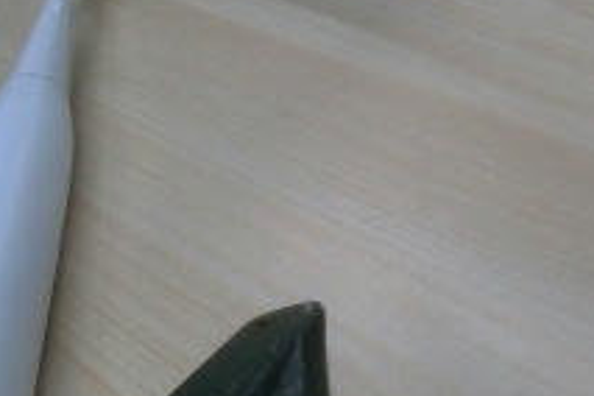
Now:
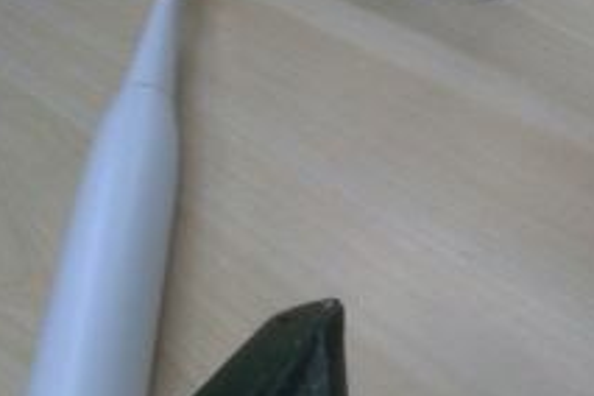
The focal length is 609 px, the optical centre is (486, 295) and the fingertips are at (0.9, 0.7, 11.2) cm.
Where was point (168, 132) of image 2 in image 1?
[60, 122]
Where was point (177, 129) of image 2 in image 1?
[70, 120]
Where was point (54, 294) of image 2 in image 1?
out of view
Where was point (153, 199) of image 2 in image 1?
[40, 186]
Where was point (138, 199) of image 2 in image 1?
[21, 185]
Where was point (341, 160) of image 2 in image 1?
[241, 140]
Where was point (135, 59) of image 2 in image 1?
[23, 53]
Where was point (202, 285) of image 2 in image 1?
[97, 272]
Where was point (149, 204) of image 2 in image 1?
[34, 191]
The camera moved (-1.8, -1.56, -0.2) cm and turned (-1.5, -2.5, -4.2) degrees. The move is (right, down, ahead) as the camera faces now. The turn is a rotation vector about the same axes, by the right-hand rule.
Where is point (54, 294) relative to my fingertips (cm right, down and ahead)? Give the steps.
In image 1: out of view, so can't triangulate
Depth ≈ 15.2 cm
Right of the camera = (x − centre x) × depth / focal length = (54 − 486) × 15.2 / 609 = -10.8 cm
Down from the camera = (y − centre y) × depth / focal length = (294 − 295) × 15.2 / 609 = 0.0 cm
From the fingertips = (right, down, depth) − fingertips = (-10.8, 0.0, 15.2) − (0.9, 0.7, 11.2) = (-11.7, -0.7, 4.0) cm
Between the fingers? no
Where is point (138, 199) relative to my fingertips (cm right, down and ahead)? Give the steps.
In image 1: (21, 185)
Lens distortion: small
With the camera's turn undone = (21, 185) rotated by (1.5, 2.5, 4.2) degrees = (69, 140)
Parallax in x = 69 − 138 = -69 px
Pixels from centre = 69 − 486 = -417 px
Depth = (focal length × move right − pixels from centre × move ahead) / parallax = (609 × (-1.8) − (-417) × (-0.2)) / (-69) = (-1096.2 − 83.4) / (-69) = -1179.6 / (-69) = 17.1 cm
Right of the camera = (x − centre x) × depth / focal length = (138 − 486) × 17.1 / 609 = -9.8 cm
Down from the camera = (y − centre y) × depth / focal length = (199 − 295) × 17.1 / 609 = -2.7 cm
From the fingertips = (right, down, depth) − fingertips = (-9.8, -2.7, 17.1) − (0.9, 0.7, 11.2) = (-10.7, -3.4, 5.9) cm
Between the fingers? no
